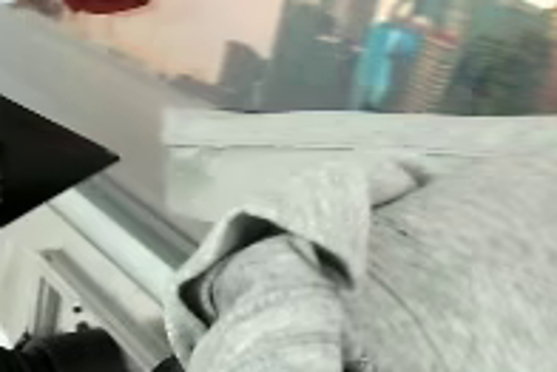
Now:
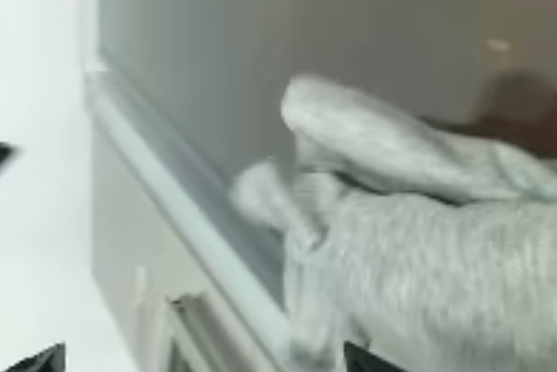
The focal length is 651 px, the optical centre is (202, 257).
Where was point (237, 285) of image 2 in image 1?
[98, 224]
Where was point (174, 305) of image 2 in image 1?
[43, 255]
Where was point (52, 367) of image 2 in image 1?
on the gripper
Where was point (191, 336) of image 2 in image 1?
[61, 270]
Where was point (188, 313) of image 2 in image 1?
[56, 258]
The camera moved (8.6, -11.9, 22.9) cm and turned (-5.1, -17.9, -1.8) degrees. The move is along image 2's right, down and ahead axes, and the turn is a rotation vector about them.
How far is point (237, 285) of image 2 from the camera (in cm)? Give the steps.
Same point in image 1: (98, 224)
Lens distortion: small
With the camera's turn undone = (98, 224) rotated by (5.1, 17.9, 1.8) degrees = (305, 165)
Parallax in y = 165 − 285 = -120 px
Pixels from centre = 165 − 257 = -92 px
Depth = (focal length × move down − pixels from centre × move ahead) / parallax = (651 × (-11.9) − (-92) × 22.9) / (-120) = (-7746.9 − (-2106.8)) / (-120) = -5640.1 / (-120) = 47.0 cm
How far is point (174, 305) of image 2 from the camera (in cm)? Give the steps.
Same point in image 1: (43, 255)
Lens distortion: small
With the camera's turn undone = (43, 255) rotated by (5.1, 17.9, 1.8) degrees = (250, 196)
Parallax in y = 196 − 305 = -109 px
Pixels from centre = 196 − 257 = -61 px
Depth = (focal length × move down − pixels from centre × move ahead) / parallax = (651 × (-11.9) − (-61) × 22.9) / (-109) = (-7746.9 − (-1396.9)) / (-109) = -6350 / (-109) = 58.3 cm
